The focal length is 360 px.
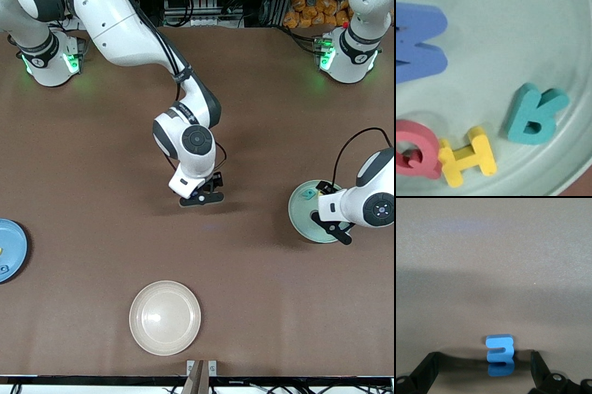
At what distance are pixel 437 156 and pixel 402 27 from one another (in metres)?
0.07

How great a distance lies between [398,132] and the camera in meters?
0.18

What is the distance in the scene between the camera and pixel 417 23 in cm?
15.2

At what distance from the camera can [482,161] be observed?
0.676 feet

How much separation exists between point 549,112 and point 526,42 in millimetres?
41

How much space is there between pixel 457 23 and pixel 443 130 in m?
0.06

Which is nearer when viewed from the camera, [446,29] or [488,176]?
[446,29]

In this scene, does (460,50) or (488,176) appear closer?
(460,50)

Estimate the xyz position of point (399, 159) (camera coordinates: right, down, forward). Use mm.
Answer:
(-51, 33, 192)

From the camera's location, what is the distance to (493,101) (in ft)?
0.64

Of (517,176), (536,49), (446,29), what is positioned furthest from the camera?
(517,176)

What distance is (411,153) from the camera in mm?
194

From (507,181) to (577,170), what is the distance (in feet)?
0.13

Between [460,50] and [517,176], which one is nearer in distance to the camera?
[460,50]

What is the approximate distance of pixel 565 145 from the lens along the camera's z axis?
21.1 centimetres

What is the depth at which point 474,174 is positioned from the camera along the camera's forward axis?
21.7cm

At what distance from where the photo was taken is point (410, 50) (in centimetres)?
15.8

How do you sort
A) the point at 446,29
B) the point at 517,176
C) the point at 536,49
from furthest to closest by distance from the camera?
the point at 517,176 > the point at 536,49 > the point at 446,29

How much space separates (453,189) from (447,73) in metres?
0.08

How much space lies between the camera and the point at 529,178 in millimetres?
217

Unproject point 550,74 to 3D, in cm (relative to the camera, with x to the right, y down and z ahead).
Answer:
(2.9, -1.3, 19.6)

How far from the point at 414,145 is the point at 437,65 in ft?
0.18

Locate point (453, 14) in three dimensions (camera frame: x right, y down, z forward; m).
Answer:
(-0.019, -0.038, 0.164)
